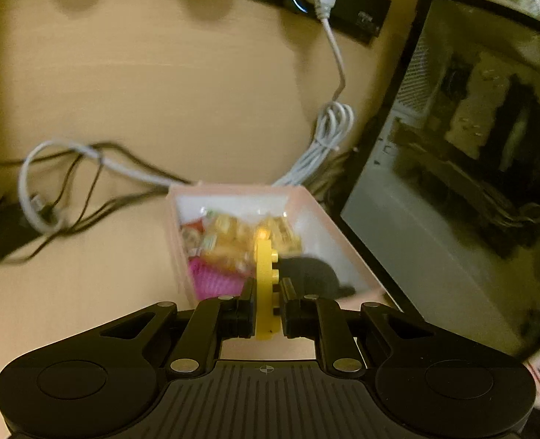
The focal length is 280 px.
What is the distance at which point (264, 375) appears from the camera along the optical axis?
0.061 metres

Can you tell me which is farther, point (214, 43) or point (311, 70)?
point (311, 70)

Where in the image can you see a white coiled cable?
(333, 129)

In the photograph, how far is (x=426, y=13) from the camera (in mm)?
245

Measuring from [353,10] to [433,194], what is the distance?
275 millimetres

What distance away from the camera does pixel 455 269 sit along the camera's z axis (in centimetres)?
27.0

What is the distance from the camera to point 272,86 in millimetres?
347

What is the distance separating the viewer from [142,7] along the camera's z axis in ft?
0.700

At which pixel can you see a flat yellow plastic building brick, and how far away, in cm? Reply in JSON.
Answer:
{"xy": [265, 285], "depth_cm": 13.6}

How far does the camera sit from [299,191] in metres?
0.404

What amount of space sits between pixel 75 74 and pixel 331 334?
339mm

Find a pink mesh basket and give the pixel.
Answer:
[212,277]

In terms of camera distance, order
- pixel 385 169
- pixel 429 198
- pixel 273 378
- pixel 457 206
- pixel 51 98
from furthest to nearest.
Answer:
pixel 385 169 → pixel 429 198 → pixel 457 206 → pixel 51 98 → pixel 273 378

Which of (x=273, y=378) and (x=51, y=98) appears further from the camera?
(x=51, y=98)

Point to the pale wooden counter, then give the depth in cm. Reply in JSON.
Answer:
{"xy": [153, 85], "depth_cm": 28.0}

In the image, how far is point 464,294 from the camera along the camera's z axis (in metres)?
0.258

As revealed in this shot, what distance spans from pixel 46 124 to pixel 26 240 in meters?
0.141

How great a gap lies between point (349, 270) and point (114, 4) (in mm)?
410

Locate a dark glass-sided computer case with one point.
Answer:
(467,159)

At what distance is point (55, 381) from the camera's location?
0.145ft

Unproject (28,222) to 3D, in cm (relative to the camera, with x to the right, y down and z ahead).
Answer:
(-28.4, 0.3, 23.8)

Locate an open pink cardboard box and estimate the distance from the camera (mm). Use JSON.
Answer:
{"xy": [323, 218], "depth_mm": 370}

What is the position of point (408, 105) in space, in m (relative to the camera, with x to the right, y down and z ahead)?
(0.205, -0.167, 0.354)
